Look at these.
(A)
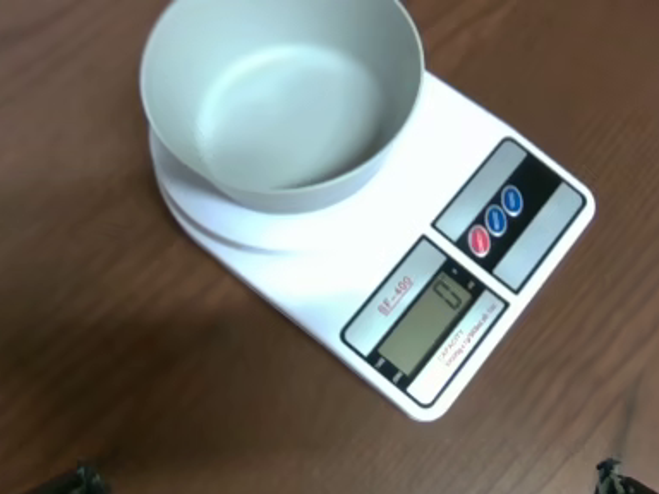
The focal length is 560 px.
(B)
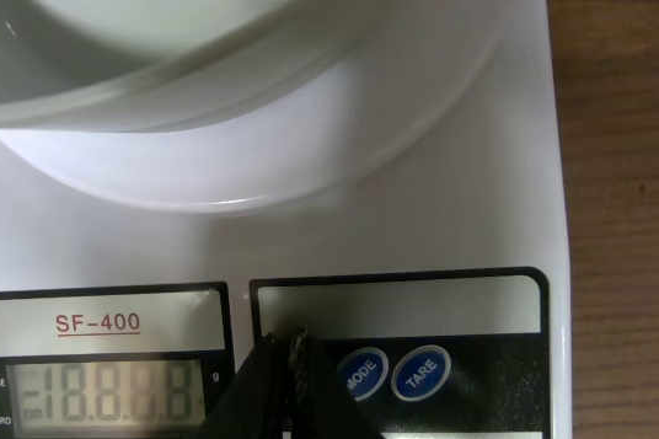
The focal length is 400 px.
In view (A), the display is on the right.
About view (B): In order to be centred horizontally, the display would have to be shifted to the right.
